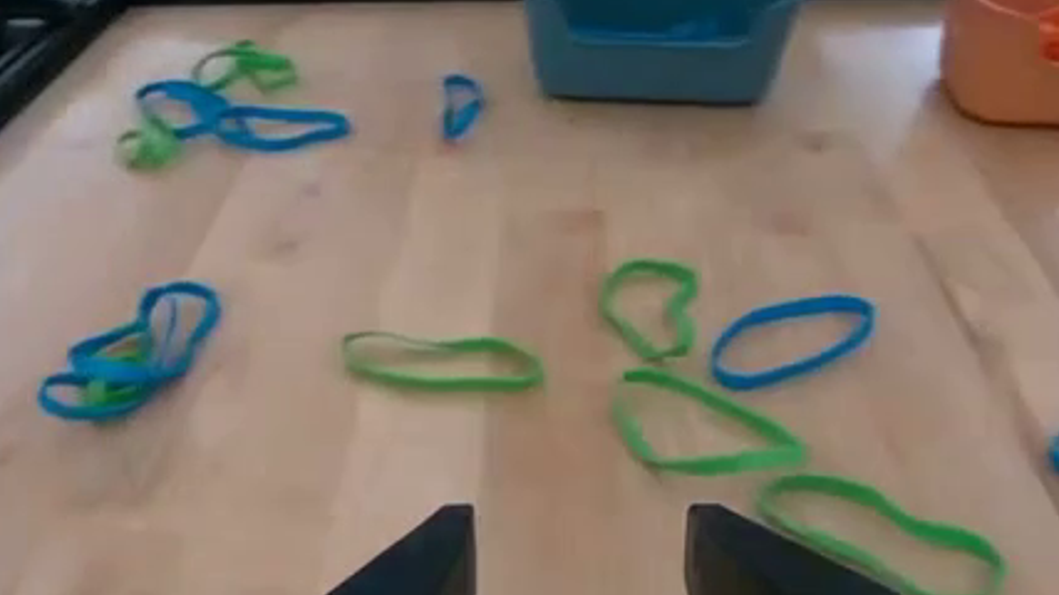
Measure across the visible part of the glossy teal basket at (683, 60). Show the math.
Physical size ≈ 14.0 cm
Edges: (529, 32), (789, 32)
Size in the image = 789 − 529 = 260 px
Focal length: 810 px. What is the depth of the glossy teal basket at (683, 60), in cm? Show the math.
Depth = focal length × physical size ÷ size in the image = 810 × 14.0 ÷ 260 = 43.6 cm
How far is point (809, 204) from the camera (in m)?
0.385
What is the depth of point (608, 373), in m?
0.307
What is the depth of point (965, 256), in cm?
35.2
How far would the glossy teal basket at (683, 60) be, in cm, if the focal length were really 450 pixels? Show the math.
Depth = focal length × physical size ÷ size in the image = 450 × 14.0 ÷ 260 = 24.2 cm
